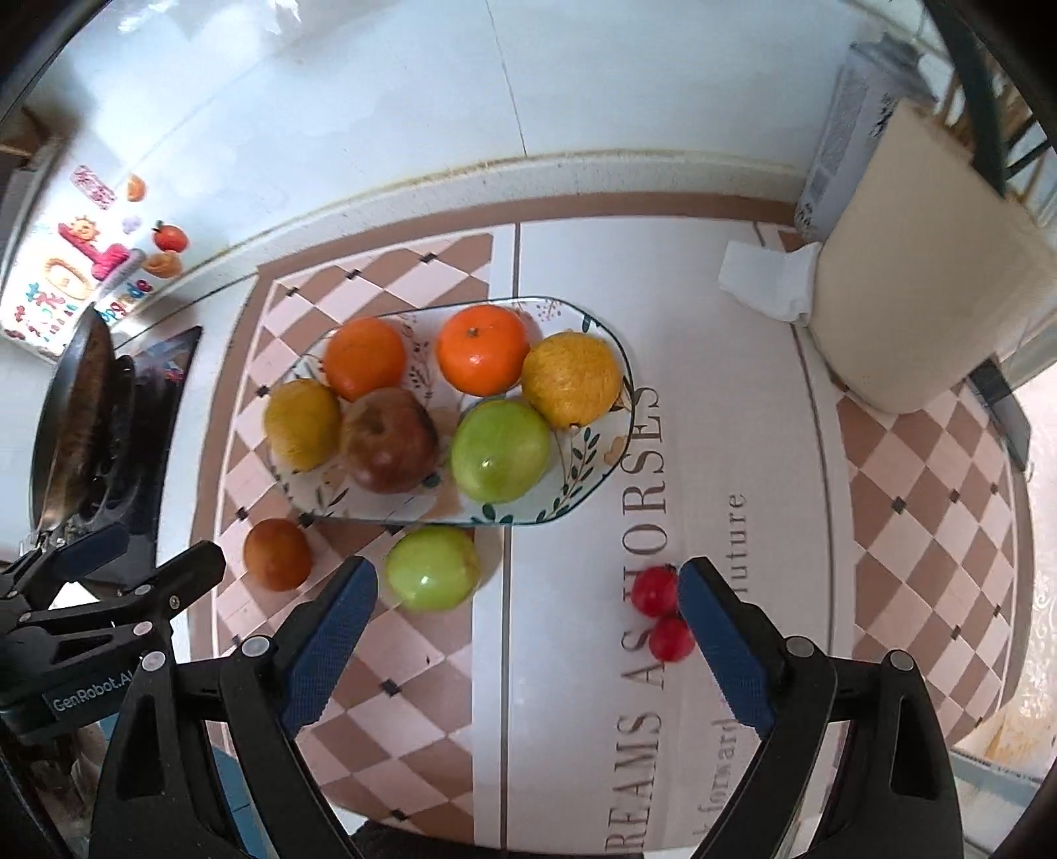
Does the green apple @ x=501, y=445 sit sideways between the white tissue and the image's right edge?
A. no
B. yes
A
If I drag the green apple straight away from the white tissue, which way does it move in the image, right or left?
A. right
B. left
B
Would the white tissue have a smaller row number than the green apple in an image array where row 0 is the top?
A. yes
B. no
A
